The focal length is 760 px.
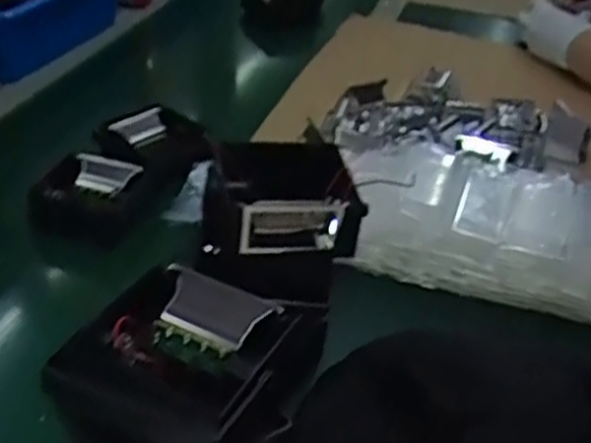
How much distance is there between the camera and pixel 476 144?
75.4cm

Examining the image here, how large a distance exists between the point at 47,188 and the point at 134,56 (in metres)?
0.365

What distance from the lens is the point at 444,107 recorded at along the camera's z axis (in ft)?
2.589

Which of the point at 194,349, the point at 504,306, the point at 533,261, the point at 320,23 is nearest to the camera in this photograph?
the point at 194,349

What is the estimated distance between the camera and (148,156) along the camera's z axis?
701mm

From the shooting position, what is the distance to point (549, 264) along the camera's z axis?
1.848ft

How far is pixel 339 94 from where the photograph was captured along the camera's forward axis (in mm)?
822

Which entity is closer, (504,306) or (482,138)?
(504,306)

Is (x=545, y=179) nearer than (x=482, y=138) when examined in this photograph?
Yes

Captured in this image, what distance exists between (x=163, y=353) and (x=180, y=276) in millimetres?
40

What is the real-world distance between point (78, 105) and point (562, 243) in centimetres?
57.9

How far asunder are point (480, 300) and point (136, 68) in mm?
567

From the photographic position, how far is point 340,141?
2.528 feet

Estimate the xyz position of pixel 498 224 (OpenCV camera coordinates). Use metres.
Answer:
(0.148, 0.003, 0.559)

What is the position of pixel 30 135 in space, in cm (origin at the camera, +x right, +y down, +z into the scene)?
(-28.6, -9.3, 81.8)

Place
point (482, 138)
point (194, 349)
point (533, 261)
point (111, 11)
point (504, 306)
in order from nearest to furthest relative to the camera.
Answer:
1. point (194, 349)
2. point (533, 261)
3. point (504, 306)
4. point (482, 138)
5. point (111, 11)

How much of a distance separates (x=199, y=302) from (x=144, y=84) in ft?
2.253

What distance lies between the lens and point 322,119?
84.8 cm

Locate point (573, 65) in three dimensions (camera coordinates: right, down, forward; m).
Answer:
(0.325, -0.183, 0.898)

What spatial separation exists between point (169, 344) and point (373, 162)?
30.7cm

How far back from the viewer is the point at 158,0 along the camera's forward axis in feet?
3.178

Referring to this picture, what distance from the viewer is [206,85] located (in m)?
1.146

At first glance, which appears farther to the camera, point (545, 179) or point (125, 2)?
point (125, 2)
